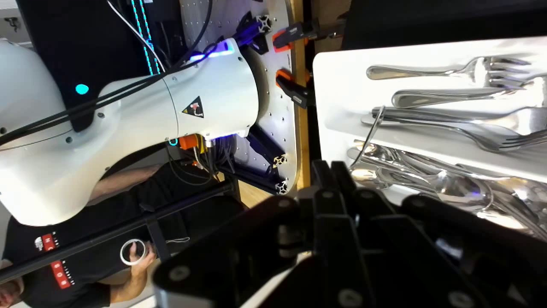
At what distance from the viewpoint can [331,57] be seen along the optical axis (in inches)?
14.52

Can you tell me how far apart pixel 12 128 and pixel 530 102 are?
539 mm

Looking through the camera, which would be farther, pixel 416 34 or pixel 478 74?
pixel 416 34

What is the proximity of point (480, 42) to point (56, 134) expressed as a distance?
49.7cm

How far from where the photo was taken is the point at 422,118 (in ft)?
1.080

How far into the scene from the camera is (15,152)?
1.300ft

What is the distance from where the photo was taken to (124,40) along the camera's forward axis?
744 millimetres

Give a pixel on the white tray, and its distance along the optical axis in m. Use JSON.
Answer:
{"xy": [342, 81], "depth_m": 0.399}

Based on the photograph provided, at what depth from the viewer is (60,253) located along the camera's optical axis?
67.8 centimetres

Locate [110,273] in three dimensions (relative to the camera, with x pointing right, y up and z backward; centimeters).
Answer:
(-73.0, -52.6, -138.4)

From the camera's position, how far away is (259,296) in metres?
0.112

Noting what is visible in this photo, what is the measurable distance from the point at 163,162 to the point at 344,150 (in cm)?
108.8

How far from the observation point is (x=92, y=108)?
17.38 inches

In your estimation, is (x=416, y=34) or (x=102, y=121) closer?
(x=416, y=34)

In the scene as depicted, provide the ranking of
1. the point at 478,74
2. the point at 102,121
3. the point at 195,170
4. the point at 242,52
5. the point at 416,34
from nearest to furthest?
the point at 478,74 < the point at 416,34 < the point at 102,121 < the point at 242,52 < the point at 195,170

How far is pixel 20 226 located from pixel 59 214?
3.581 feet

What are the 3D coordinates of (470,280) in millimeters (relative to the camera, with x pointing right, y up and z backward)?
(47, -31, -76)

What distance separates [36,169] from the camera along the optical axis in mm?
413
